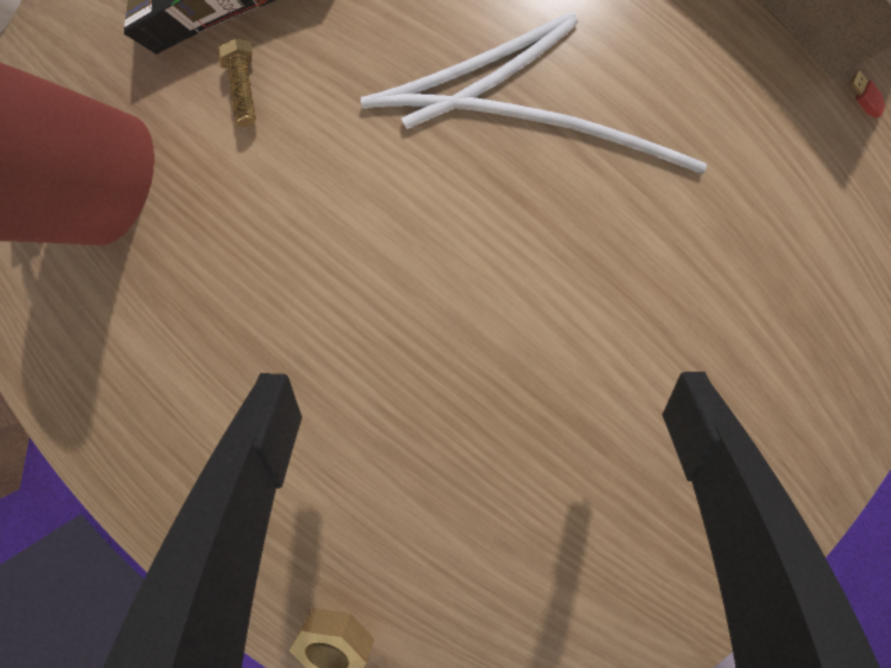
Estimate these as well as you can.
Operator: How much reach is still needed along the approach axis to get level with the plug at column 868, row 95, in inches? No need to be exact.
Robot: 4
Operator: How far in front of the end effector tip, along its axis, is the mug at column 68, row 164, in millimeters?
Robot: 59
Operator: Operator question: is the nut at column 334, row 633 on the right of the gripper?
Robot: No.
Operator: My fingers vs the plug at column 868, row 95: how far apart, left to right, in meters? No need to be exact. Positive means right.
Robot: 0.22
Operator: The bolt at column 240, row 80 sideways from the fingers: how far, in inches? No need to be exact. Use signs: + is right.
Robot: -4
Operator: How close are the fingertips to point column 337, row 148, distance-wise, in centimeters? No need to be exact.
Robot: 13
